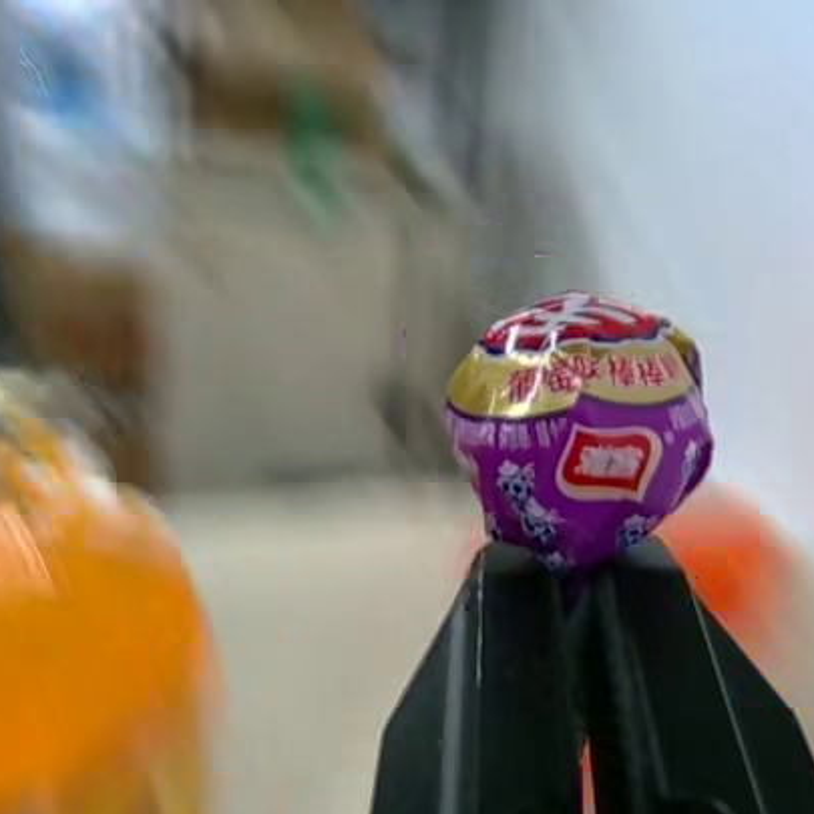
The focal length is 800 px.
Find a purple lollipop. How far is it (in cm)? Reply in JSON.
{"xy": [581, 429], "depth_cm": 7.6}
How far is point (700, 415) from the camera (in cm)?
8.2
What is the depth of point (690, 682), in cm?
6.7
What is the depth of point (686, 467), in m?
0.081
